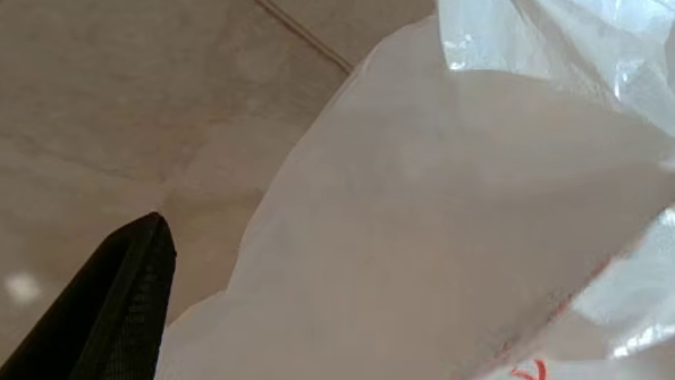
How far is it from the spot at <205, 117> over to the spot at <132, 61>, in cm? 2.7 centimeters
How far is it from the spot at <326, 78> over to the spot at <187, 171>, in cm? 5.4 centimeters
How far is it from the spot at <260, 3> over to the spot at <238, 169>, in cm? 5.6 centimeters
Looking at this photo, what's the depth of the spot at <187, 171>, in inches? 9.6 inches
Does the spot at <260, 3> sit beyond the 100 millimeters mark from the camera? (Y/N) Y
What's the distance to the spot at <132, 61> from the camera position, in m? 0.220 meters
